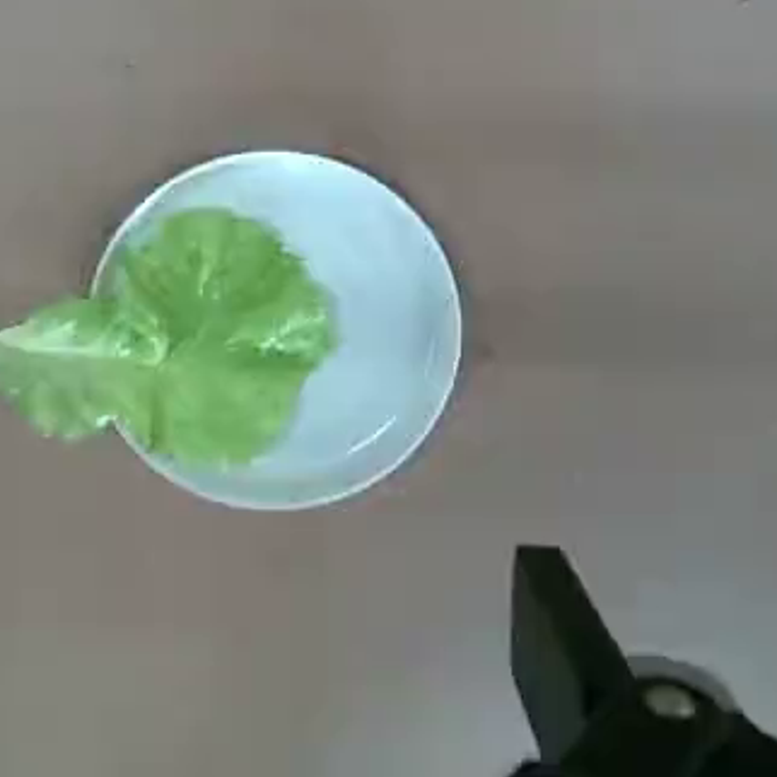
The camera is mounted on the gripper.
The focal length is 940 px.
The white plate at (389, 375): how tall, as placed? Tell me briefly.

It stands 1.5cm high.

